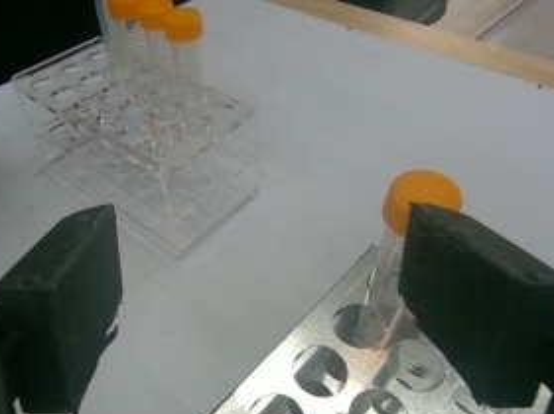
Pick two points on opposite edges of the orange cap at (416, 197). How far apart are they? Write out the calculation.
True span ≈ 2.1 cm
Opposite edges: (383, 213), (451, 182)
Apparent span = √((451 − 383)² + (213 − 182)²) = 75 px
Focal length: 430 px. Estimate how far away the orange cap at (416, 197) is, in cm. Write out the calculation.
Distance from the camera = focal length × true span ÷ apparent span = 430 × 2.1 ÷ 75 = 12.0 cm
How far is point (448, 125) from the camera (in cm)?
35.4
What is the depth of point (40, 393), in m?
0.07
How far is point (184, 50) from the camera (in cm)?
23.7
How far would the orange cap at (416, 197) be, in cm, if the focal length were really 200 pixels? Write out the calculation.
Distance from the camera = focal length × true span ÷ apparent span = 200 × 2.1 ÷ 75 = 5.6 cm
